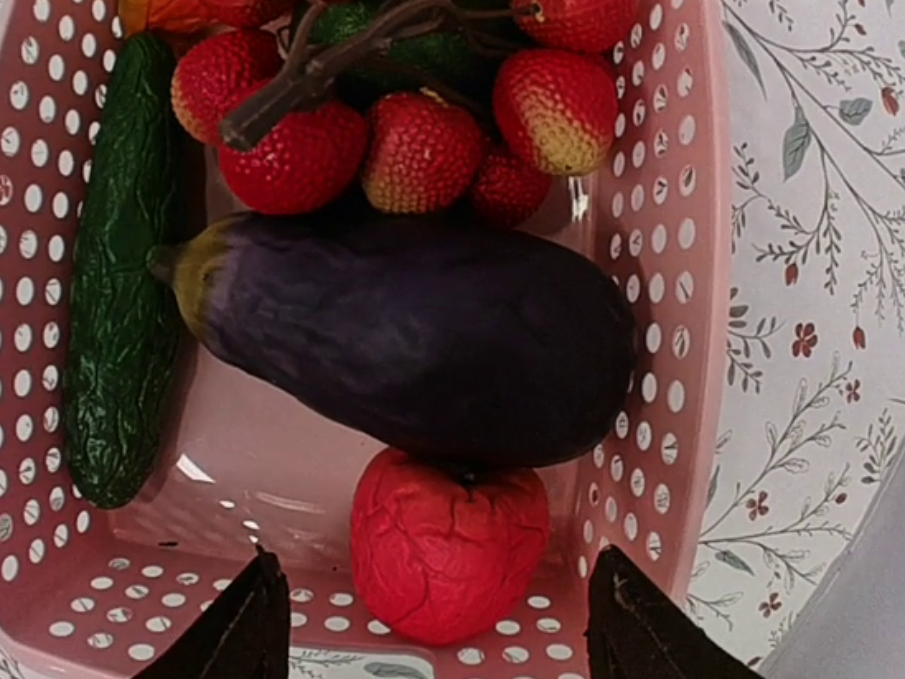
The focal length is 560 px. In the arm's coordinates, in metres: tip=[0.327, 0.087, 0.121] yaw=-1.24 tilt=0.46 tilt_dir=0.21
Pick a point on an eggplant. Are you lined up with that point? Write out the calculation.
Eggplant: at (468, 343)
Spot straight below the gripper: (423, 481)
Offset right in the image ~ 0.012 m
Offset up in the image ~ 0.040 m
Image right, in the arm's axes = (cos(yaw), sin(yaw)) = (cos(-1.24), sin(-1.24)) = (0.325, -0.946)
Image up, in the arm's axes = (-sin(yaw), cos(yaw)) = (0.946, 0.325)
Move = offset right * image right + offset up * image up = 0.012 * (0.325, -0.946) + 0.040 * (0.946, 0.325) = (0.042, 0.002) m
Goal = tip + move = (0.327, 0.087) + (0.042, 0.002) = (0.369, 0.089) m
Length of the move = sqrt(0.042**2 + 0.002**2) = 0.042 m
Lined up (within 0.02 m)? 0.042 >= 0.02, so no
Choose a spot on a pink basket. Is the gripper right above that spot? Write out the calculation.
Pink basket: at (88, 590)
Spot straight below the gripper: (423, 481)
Offset right in the image ~ -0.119 m
Offset up in the image ~ -0.050 m
Image right, in the arm's axes = (cos(yaw), sin(yaw)) = (cos(-1.24), sin(-1.24)) = (0.325, -0.946)
Image up, in the arm's axes = (-sin(yaw), cos(yaw)) = (0.946, 0.325)
Move = offset right * image right + offset up * image up = -0.119 * (0.325, -0.946) + (-0.050) * (0.946, 0.325) = (-0.086, 0.096) m
Goal = tip + move = (0.327, 0.087) + (-0.086, 0.096) = (0.241, 0.183) m
Length of the move = sqrt((-0.086)**2 + 0.096**2) = 0.129 m
Lined up (within 0.02 m)? 0.129 >= 0.02, so no
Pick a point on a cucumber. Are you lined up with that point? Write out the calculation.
Cucumber: at (124, 333)
Spot straight below the gripper: (423, 481)
Offset right in the image ~ -0.094 m
Offset up in the image ~ 0.042 m
Image right, in the arm's axes = (cos(yaw), sin(yaw)) = (cos(-1.24), sin(-1.24)) = (0.325, -0.946)
Image up, in the arm's axes = (-sin(yaw), cos(yaw)) = (0.946, 0.325)
Move = offset right * image right + offset up * image up = -0.094 * (0.325, -0.946) + 0.042 * (0.946, 0.325) = (0.009, 0.103) m
Goal = tip + move = (0.327, 0.087) + (0.009, 0.103) = (0.336, 0.190) m
Length of the move = sqrt(0.009**2 + 0.103**2) = 0.103 m
Lined up (within 0.02 m)? 0.103 >= 0.02, so no
